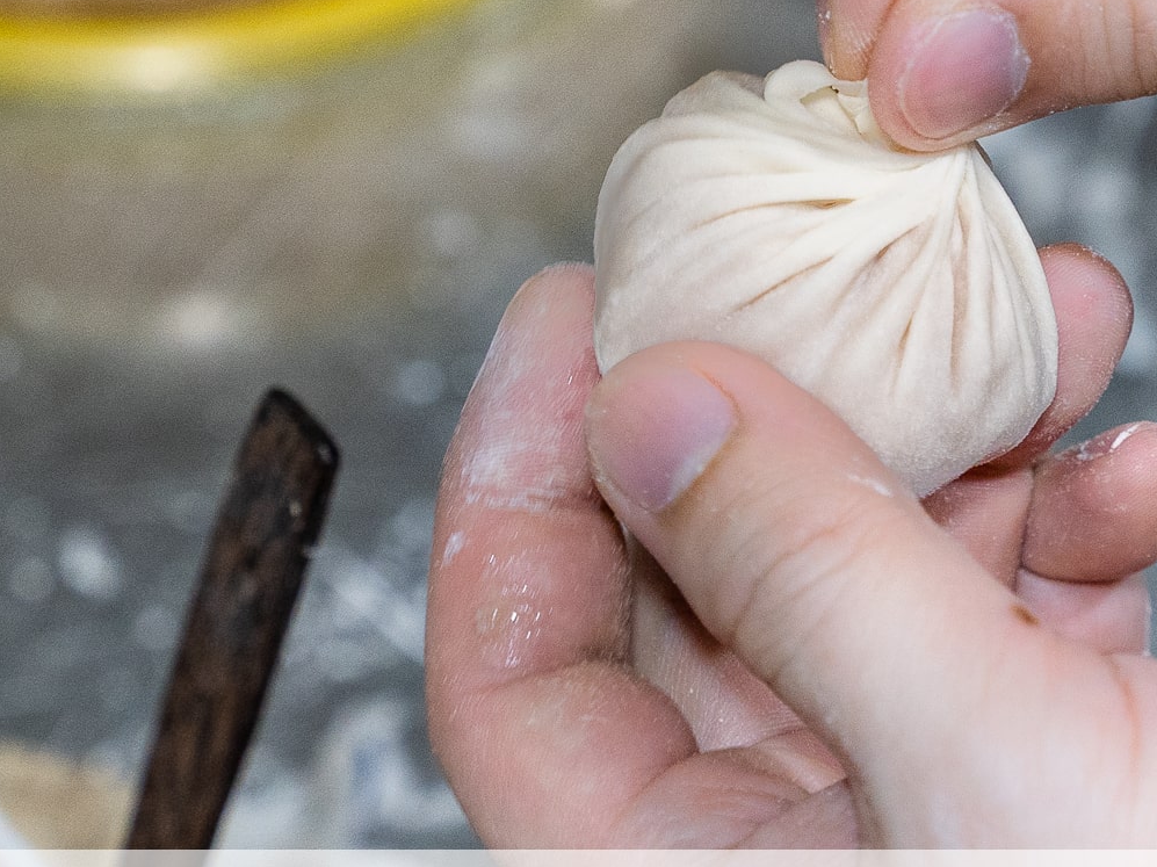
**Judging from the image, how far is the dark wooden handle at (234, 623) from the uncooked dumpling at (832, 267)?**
Straight-line distance, the dark wooden handle at (234, 623) to the uncooked dumpling at (832, 267): 7.4 centimetres.

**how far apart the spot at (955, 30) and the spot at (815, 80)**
Measured point to point, the spot at (955, 30) and the spot at (815, 80) are 2.7 centimetres apart.

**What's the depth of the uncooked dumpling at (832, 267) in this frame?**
In this image, the depth of the uncooked dumpling at (832, 267) is roughly 25.0 centimetres.

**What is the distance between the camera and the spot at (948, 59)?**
The spot at (948, 59) lies at roughly 24.1 centimetres from the camera.

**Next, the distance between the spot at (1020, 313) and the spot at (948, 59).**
The vector from the spot at (1020, 313) to the spot at (948, 59) has a length of 3.1 centimetres.

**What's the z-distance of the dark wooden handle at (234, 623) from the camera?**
The depth of the dark wooden handle at (234, 623) is 25.8 centimetres.

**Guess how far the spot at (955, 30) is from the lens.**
The depth at the spot at (955, 30) is 24.1 centimetres.

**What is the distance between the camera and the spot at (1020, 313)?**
The camera sees the spot at (1020, 313) at a depth of 25.8 centimetres.

